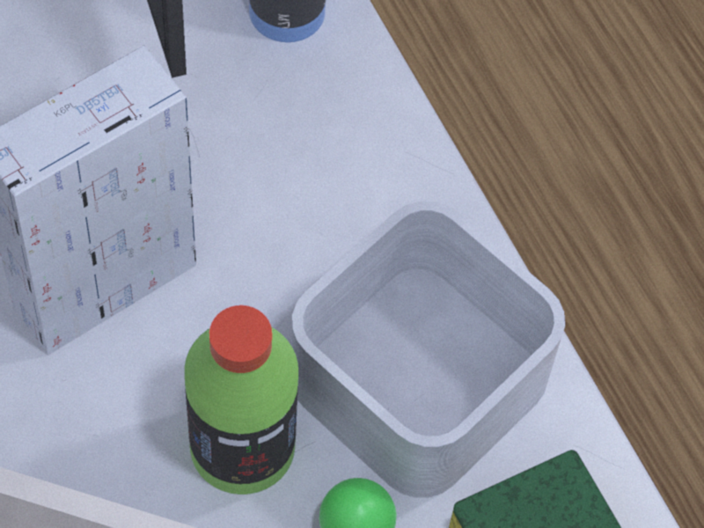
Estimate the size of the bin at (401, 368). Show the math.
True span ≈ 13.4 cm
Endpoints: (338, 438), (507, 253)
Span in the image = sqrt((507 - 338)^2 + (438 - 253)^2) = 251 px
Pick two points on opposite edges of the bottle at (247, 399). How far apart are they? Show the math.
True span ≈ 5.5 cm
Endpoints: (186, 399), (297, 399)
Span in the image = 297 - 186 = 111 px
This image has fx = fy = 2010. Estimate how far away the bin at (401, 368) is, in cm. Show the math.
Depth = focal length * true span / span in the image = 2010 * 13.4 / 251 = 107.3 cm
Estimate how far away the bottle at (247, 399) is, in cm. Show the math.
Depth = focal length * true span / span in the image = 2010 * 5.5 / 111 = 99.6 cm
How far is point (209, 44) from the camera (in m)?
1.198
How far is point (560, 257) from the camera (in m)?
1.898
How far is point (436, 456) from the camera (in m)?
1.018
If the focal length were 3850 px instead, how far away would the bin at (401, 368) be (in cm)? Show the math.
Depth = focal length * true span / span in the image = 3850 * 13.4 / 251 = 205.5 cm
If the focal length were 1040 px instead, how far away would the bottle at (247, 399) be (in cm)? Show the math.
Depth = focal length * true span / span in the image = 1040 * 5.5 / 111 = 51.5 cm
